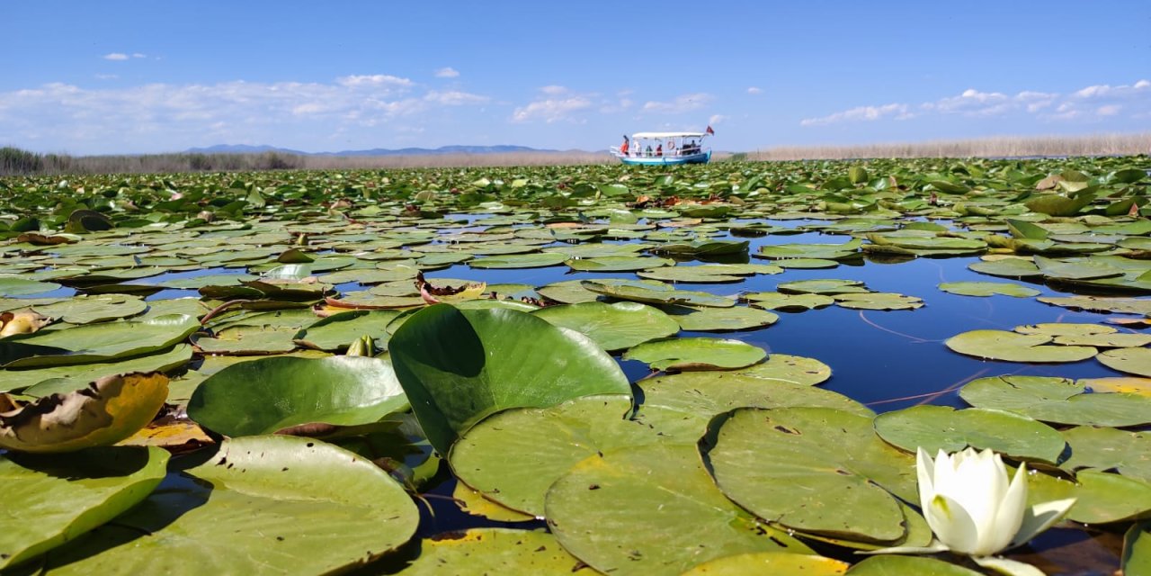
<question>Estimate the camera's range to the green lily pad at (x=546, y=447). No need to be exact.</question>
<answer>0.75 m</answer>
